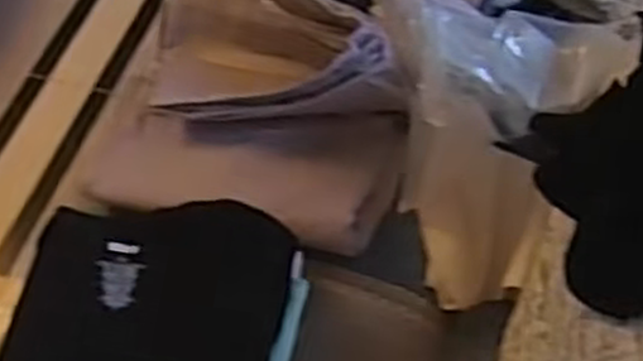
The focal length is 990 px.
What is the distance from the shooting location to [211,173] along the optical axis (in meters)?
1.01

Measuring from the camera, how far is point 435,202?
105.5cm

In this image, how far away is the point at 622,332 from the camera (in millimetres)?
752

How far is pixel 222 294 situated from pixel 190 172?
159 millimetres

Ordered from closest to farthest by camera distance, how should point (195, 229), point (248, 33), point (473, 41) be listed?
point (195, 229) → point (473, 41) → point (248, 33)

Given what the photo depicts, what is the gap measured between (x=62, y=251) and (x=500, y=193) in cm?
46.8

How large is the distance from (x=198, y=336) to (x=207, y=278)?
0.05 metres

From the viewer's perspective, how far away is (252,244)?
91.7 cm

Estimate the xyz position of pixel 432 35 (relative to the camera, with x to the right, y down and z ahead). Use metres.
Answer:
(0.118, -0.154, 1.037)

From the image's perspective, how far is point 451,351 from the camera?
44.83 inches

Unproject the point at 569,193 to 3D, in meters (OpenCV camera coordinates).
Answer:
(0.220, 0.012, 0.863)

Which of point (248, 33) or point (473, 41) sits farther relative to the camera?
point (248, 33)

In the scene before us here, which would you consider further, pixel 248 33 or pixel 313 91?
pixel 248 33

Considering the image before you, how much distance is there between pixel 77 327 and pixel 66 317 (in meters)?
0.01

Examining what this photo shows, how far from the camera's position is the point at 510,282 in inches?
42.23

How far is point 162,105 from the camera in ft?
3.37

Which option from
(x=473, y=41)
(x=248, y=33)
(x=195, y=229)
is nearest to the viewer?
(x=195, y=229)

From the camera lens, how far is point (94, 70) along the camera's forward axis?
186.9 centimetres

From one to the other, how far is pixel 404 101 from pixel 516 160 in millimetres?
141

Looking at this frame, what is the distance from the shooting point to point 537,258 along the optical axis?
1031 mm

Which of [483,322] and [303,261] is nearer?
[303,261]

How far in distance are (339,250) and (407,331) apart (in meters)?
0.11

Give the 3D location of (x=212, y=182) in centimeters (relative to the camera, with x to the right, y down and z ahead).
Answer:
(-10.8, 0.1, 100.6)
